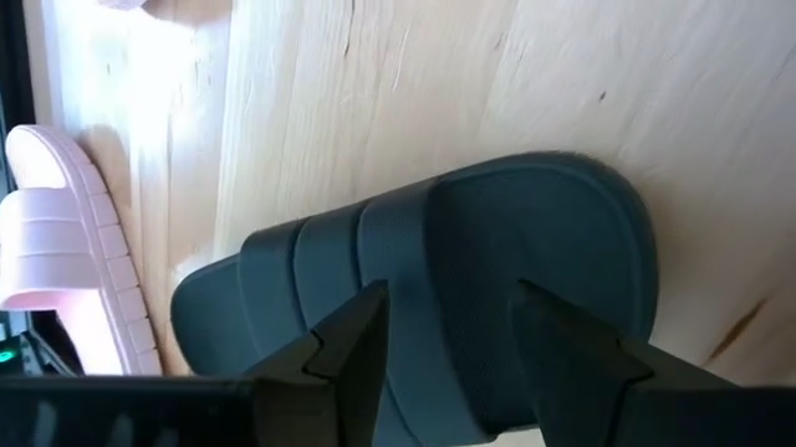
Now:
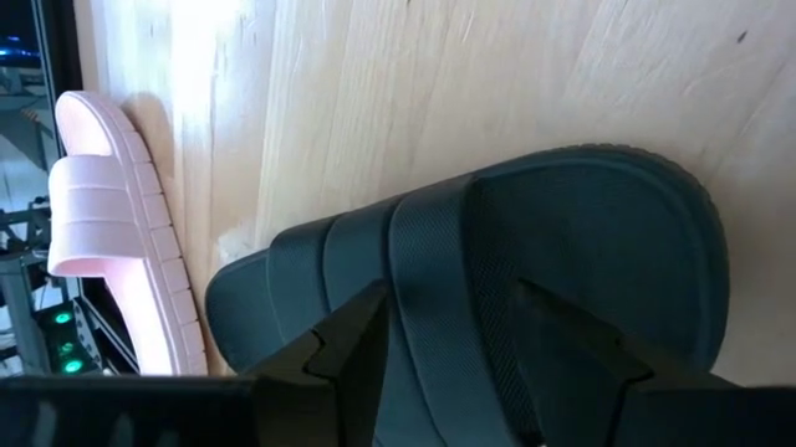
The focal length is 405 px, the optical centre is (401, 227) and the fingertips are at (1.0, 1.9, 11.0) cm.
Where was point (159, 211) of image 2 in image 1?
[116, 241]
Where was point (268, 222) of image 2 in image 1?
[224, 247]
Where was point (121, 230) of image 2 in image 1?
[75, 261]
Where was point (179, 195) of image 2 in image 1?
[136, 224]
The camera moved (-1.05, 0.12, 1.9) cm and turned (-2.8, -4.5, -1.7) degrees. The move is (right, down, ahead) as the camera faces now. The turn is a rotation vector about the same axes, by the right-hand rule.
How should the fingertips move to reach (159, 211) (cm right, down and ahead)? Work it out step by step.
Match in image 1: (116, 241)
Lens distortion: small
Corrected for the turn = (116, 241) rotated by (2.8, 4.5, 1.7) degrees = (161, 213)
Parallax in x = 161 − 159 = 2 px, too small to triangulate
Estimated depth ≈ 29.5 cm
Right of the camera ≈ -17.8 cm
Down from the camera ≈ -1.2 cm
From the fingertips = (right, down, depth) − fingertips = (-17.8, -1.2, 29.5) − (1.0, 1.9, 11.0) = (-18.8, -3.1, 18.5) cm
If I closed now, would that point be between the fingertips? no
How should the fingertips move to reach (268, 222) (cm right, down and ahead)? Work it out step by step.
Match in image 1: (224, 247)
Lens distortion: small
Corrected for the turn = (224, 247) rotated by (2.8, 4.5, 1.7) degrees = (261, 222)
Parallax in x = 261 − 268 = -7 px, too small to triangulate
Estimated depth ≈ 23.3 cm
Right of the camera = (x − centre x) × depth ÷ focal length = (268 − 401) × 23.3 ÷ 405 = -7.7 cm
Down from the camera = (y − centre y) × depth ÷ focal length = (222 − 227) × 23.3 ÷ 405 = -0.3 cm
From the fingertips = (right, down, depth) − fingertips = (-7.7, -0.3, 23.3) − (1.0, 1.9, 11.0) = (-8.7, -2.2, 12.3) cm
If I closed now, would that point be between the fingertips? no
